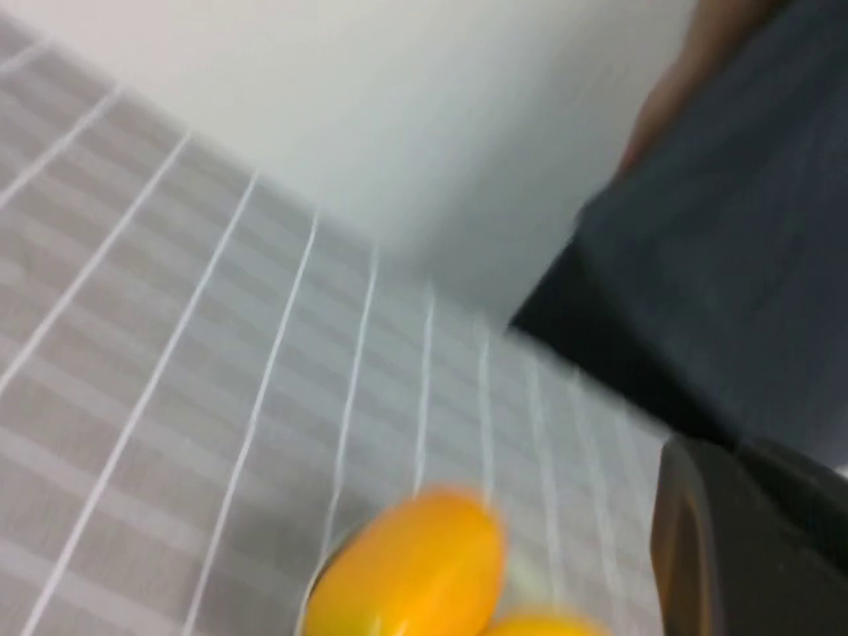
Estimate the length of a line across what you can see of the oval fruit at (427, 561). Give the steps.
Real size ≈ 7.3 cm
Edge pixels: (326, 561), (505, 561)
Size in pixels = 505 − 326 = 179 px
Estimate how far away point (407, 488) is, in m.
0.433
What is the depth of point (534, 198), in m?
0.696
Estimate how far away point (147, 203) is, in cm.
47.0
